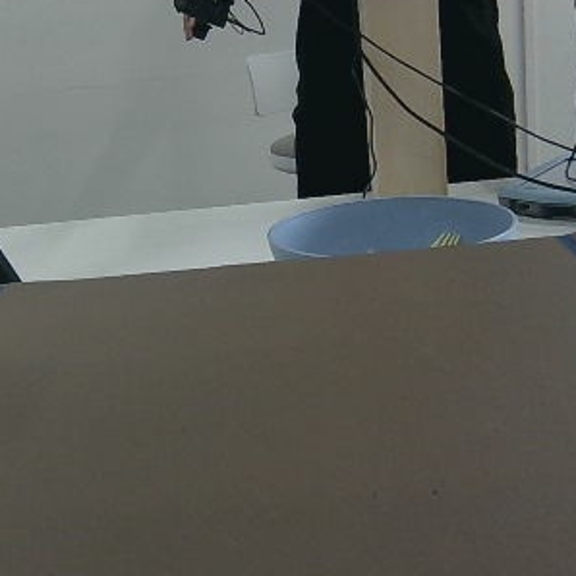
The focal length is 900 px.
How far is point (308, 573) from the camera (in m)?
0.287
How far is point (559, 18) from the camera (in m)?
2.392
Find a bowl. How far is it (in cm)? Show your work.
Position in the image: (377, 225)
Edge pixels: (268, 235), (511, 212)
Apparent span = sqrt((511 - 268)^2 + (235 - 212)^2) = 244 px
Physical span: about 19.7 cm
Depth = focal length * physical span / apparent span = 900 * 19.7 / 244 = 72.7 cm
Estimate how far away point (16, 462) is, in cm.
38.0
